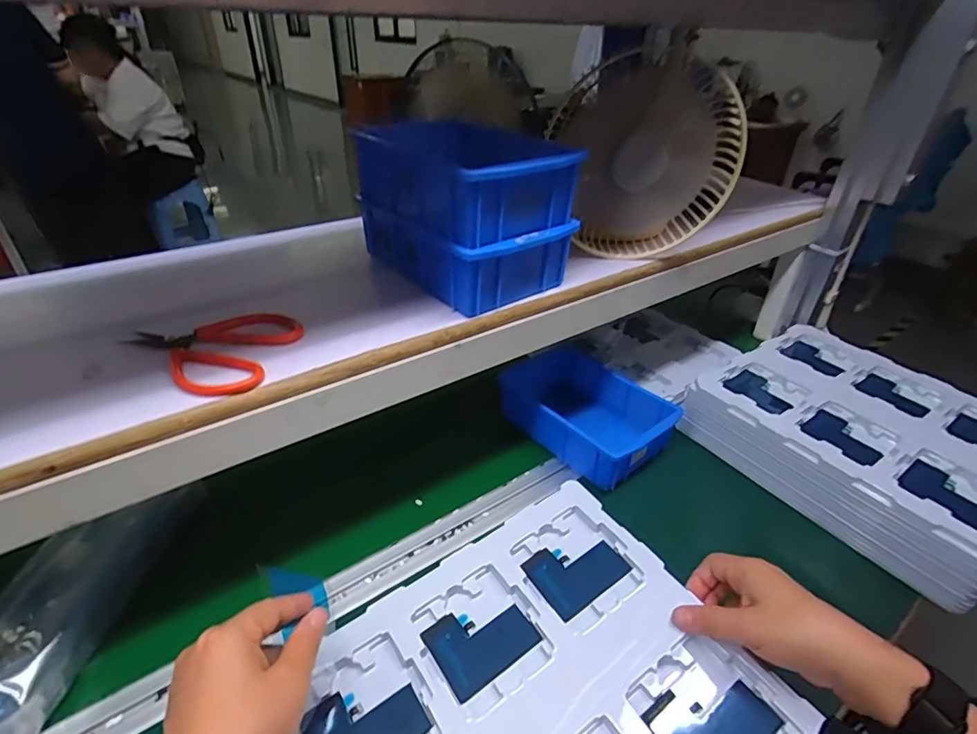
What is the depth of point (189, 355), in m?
0.372
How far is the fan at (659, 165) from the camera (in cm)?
55.4
